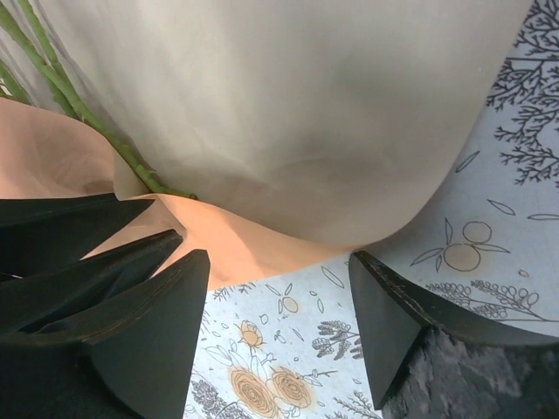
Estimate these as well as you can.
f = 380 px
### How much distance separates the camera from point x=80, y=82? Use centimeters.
22.1

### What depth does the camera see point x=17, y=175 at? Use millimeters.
237

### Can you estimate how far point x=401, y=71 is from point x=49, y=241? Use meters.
0.180

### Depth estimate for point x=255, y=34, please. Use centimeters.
13.9

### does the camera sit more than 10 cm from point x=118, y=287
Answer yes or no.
yes

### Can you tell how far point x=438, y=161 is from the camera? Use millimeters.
118

